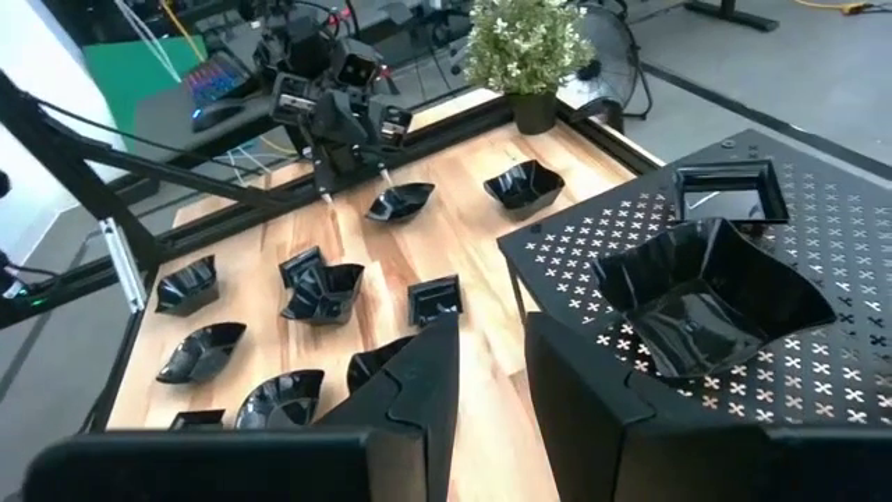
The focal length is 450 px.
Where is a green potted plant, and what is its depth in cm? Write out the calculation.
Pixel: (527, 49)
Opposite edges: (466, 66), (579, 66)
Size in the image = 579 - 466 = 113 px
True size ≈ 16.4 cm
Depth = focal length · true size / size in the image = 450 · 16.4 / 113 = 65.3 cm
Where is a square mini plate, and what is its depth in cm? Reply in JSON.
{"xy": [729, 190], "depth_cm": 31.3}
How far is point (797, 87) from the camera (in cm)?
212.9
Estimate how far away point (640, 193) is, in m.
0.343
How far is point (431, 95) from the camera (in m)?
3.160
